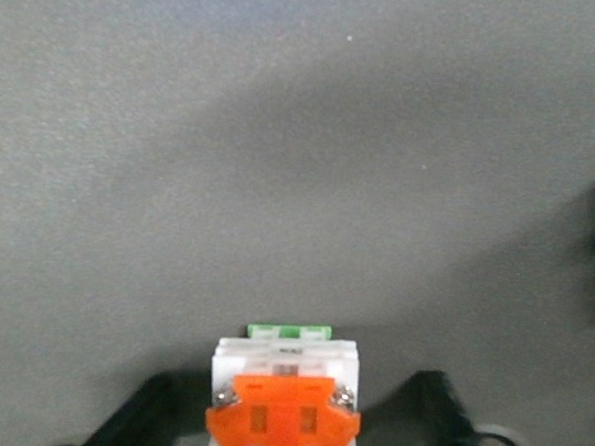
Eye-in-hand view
**Question:** Please give distance of the spot at pixel (263, 351) from the spot at pixel (551, 113).
[1] 14.9 cm
[2] 10.0 cm
**Answer:** [2]

**Question:** How far back from the lens is the spot at pixel (235, 344)?
[1] 19.7 cm
[2] 13.3 cm
[3] 9.0 cm
[4] 6.1 cm
**Answer:** [2]

**Question:** Can you tell how far the spot at pixel (551, 113) is from the camera?
[1] 12.9 cm
[2] 27.7 cm
**Answer:** [1]

**Question:** Estimate how far from the lens the spot at pixel (263, 351) is.
[1] 6.9 cm
[2] 12.9 cm
**Answer:** [2]

**Question:** Let me know the depth of the spot at pixel (6, 75).
[1] 6.7 cm
[2] 13.2 cm
**Answer:** [2]

**Question:** does the camera sit more than 31 cm from the spot at pixel (28, 405)
[1] Yes
[2] No
**Answer:** [2]

**Question:** Any idea how far the spot at pixel (563, 29) is from the spot at pixel (6, 75)?
[1] 27.6 cm
[2] 14.5 cm
**Answer:** [2]

